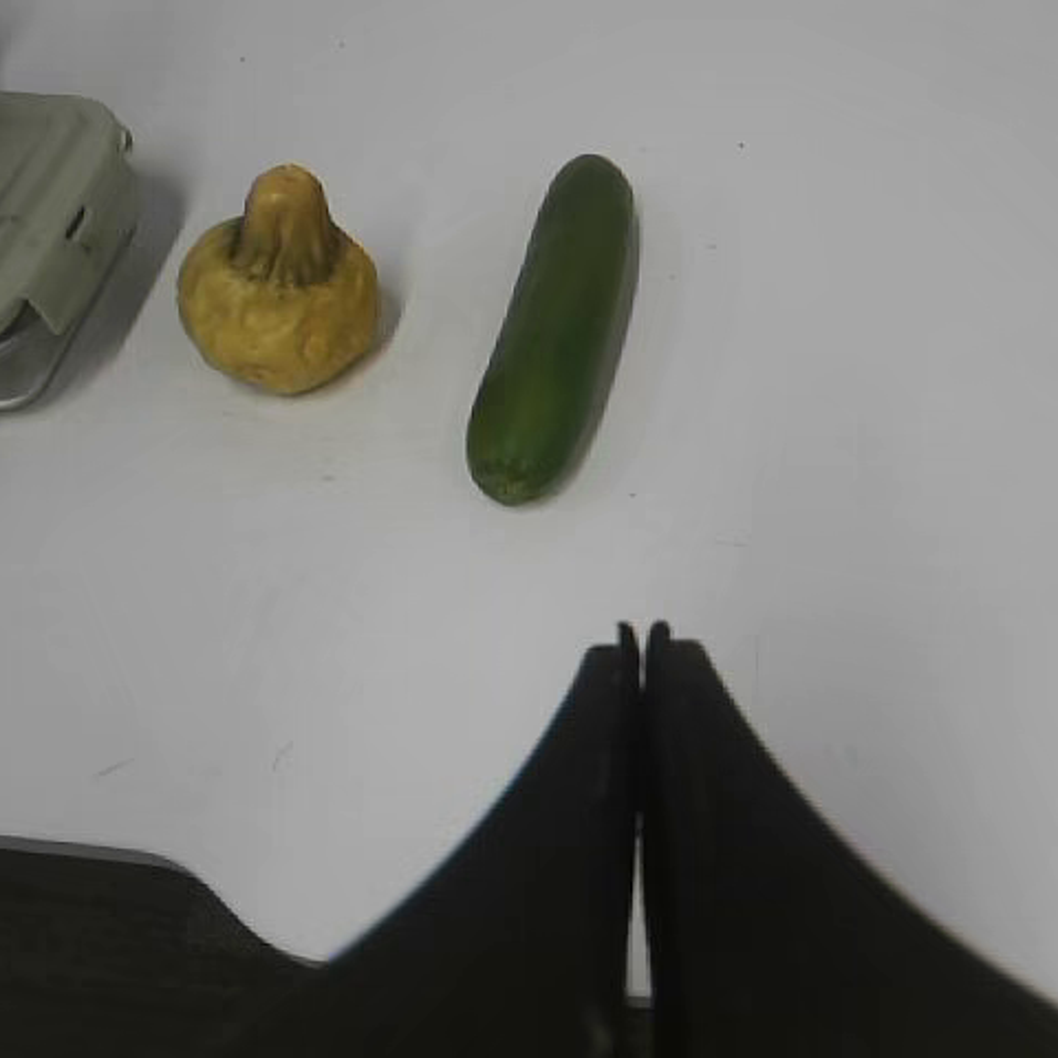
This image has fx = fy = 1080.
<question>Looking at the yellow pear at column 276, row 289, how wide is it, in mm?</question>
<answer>68 mm</answer>
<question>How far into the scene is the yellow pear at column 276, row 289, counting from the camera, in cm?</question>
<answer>38.9 cm</answer>
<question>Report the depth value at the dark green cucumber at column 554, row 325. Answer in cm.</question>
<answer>39.8 cm</answer>
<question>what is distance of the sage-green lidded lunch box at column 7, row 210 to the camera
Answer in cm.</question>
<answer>40.2 cm</answer>
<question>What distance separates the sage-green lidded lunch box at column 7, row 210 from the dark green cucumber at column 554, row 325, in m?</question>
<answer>0.206 m</answer>
